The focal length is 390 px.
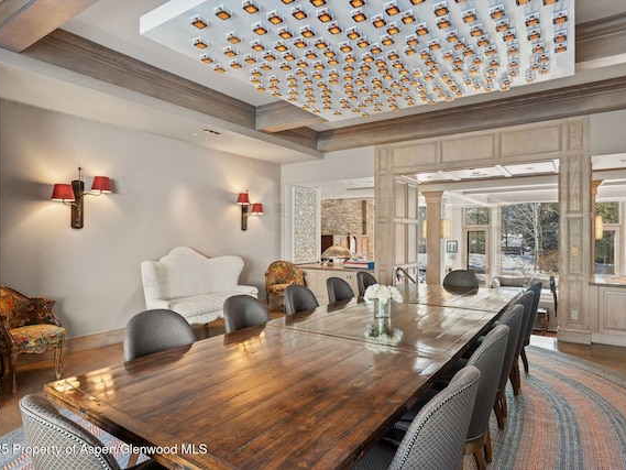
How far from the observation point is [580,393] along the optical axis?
3140 mm

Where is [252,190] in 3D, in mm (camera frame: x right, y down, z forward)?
(-1010, -737, 6622)

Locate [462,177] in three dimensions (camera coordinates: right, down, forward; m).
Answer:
(2.62, -1.00, 6.84)

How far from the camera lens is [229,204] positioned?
622 cm

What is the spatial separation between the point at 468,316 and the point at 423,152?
3.24m

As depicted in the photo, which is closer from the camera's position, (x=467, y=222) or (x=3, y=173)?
(x=3, y=173)

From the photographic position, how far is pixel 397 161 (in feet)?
19.2

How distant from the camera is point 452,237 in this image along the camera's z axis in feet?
39.4

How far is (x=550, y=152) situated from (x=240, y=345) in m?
4.44

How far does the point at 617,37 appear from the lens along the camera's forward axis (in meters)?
3.03

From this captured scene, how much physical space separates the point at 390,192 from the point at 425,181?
140 centimetres

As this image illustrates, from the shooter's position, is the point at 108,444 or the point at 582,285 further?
the point at 582,285

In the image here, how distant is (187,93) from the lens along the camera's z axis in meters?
4.35

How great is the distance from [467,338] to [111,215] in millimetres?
4180

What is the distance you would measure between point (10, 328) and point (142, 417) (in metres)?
3.19

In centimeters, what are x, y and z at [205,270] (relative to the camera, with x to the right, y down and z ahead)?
(-151, 49, 556)

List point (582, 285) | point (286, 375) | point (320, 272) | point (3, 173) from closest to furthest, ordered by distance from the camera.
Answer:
point (286, 375)
point (3, 173)
point (582, 285)
point (320, 272)

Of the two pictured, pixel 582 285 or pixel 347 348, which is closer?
pixel 347 348

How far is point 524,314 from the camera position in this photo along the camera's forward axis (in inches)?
104

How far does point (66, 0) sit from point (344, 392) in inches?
108

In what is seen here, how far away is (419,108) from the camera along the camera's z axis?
5.13 meters

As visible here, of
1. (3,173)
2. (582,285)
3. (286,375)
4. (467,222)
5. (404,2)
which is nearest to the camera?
(286,375)

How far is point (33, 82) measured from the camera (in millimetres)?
3418
